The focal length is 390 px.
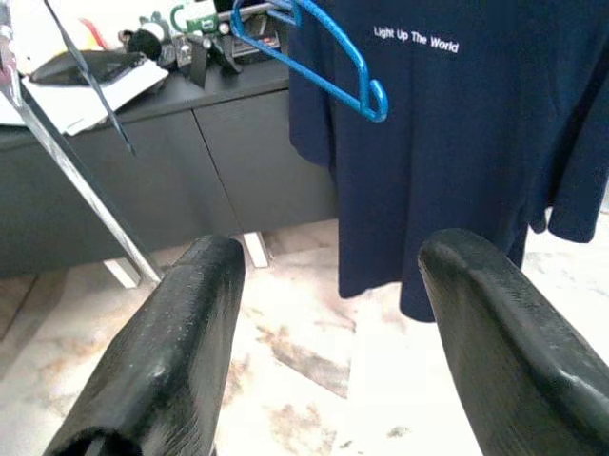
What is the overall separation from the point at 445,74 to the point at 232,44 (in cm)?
47.8

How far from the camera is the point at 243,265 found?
0.330 ft

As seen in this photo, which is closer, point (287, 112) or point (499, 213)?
point (499, 213)

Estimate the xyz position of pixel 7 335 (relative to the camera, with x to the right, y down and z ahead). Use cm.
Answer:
(-81.7, 29.6, 102.8)

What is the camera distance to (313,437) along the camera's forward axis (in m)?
0.749

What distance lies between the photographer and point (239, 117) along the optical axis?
26.72 inches

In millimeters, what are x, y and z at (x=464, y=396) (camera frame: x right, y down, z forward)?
(33, 36, 81)

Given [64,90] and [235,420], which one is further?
[235,420]

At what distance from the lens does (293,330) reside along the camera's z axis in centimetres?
92.6

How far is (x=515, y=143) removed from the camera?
0.411 m

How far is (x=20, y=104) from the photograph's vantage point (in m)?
0.439

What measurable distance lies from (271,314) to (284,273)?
0.445ft

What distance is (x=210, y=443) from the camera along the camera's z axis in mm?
72

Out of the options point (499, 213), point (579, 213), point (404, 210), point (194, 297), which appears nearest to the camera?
point (194, 297)

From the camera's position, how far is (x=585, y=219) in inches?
15.84

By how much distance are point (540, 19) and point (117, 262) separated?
1040mm

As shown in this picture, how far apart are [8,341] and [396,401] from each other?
3.311 ft

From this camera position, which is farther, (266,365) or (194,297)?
(266,365)

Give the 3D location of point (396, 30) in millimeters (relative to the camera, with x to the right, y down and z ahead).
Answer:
(100, -225, 440)

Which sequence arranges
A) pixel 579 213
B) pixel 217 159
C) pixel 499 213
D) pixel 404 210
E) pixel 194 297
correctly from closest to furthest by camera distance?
pixel 194 297 < pixel 579 213 < pixel 499 213 < pixel 404 210 < pixel 217 159

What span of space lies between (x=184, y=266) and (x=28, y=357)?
3.856ft

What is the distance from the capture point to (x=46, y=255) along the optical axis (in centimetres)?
89.1

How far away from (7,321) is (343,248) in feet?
3.190
